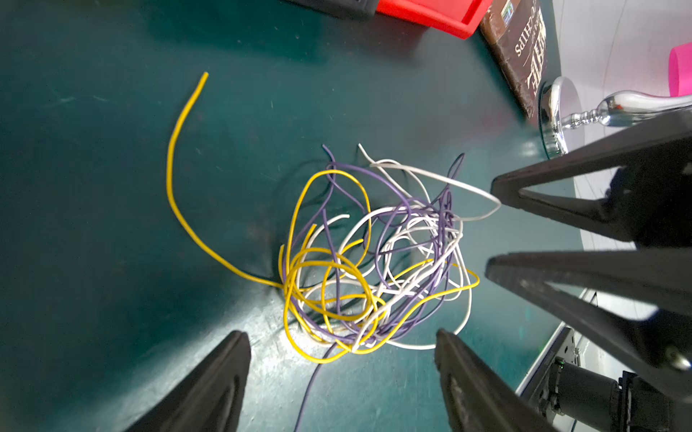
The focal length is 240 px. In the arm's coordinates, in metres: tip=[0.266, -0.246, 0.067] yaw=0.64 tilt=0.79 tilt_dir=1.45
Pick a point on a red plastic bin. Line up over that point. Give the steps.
Red plastic bin: pixel (455, 17)
Where the gripper would land: (290, 309)
Error right in the picture ≈ 0.126 m
Error up in the picture ≈ 0.203 m
Picture right, in the arm's axes = (cos(yaw), sin(yaw)) = (cos(0.64), sin(0.64)) = (0.802, 0.597)
Picture up, in the arm's axes = (-sin(yaw), cos(yaw)) = (-0.597, 0.802)
Move = error right * picture right + error up * picture up = 0.126 * (0.802, 0.597) + 0.203 * (-0.597, 0.802) = (-0.020, 0.238) m
Goal = tip + move = (0.266, -0.246) + (-0.020, 0.238) = (0.246, -0.008) m
Distance to move = sqrt((-0.020)^2 + 0.238^2) = 0.239 m
Already lined up (within 0.02 m)? 0.239 >= 0.02, so no
